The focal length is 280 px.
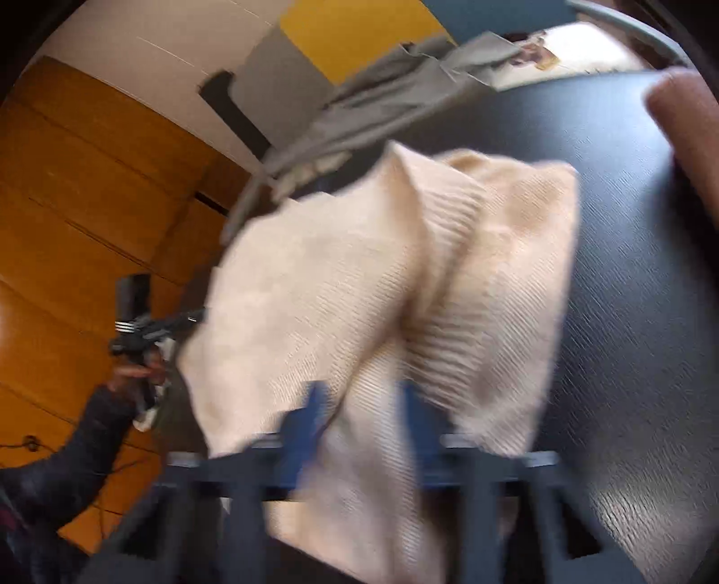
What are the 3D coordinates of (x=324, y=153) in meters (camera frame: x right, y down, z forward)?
(-0.087, -0.417, 0.623)

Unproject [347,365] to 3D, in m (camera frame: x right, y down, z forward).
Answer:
(-0.005, 0.022, 0.122)

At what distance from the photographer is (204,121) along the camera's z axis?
3.386 feet

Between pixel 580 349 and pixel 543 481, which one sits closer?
pixel 543 481

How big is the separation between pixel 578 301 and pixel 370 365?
0.101 m

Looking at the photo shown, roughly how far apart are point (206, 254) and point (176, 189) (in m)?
0.390

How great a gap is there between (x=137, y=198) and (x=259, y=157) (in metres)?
0.637

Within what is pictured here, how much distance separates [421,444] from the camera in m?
0.080

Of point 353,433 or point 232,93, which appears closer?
point 353,433

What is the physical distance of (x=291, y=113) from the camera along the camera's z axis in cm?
75.8

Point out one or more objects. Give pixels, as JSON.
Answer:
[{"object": "orange wooden wall", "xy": [67, 225]}]

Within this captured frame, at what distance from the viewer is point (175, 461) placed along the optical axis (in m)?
0.066

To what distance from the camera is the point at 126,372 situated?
1.014ft

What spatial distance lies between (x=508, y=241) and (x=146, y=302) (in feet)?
1.612

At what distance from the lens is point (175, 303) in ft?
3.486

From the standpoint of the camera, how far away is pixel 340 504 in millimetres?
105

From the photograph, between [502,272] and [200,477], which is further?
[502,272]

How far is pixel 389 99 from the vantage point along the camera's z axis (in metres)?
0.478
